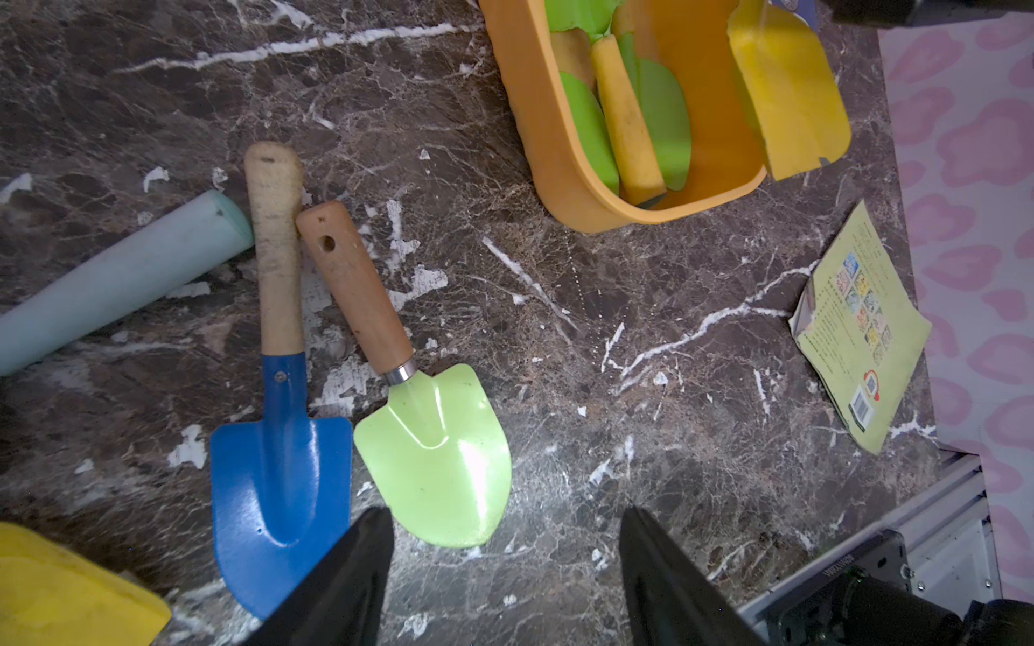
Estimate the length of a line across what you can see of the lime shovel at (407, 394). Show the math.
Real size: about 19.0 cm
Opposite edges: (316, 207), (481, 544)
Size in the image = sqrt((481 - 316)^2 + (544 - 207)^2) = 375 px
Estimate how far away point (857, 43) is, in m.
0.411
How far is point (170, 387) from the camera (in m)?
0.167
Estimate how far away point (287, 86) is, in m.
0.193
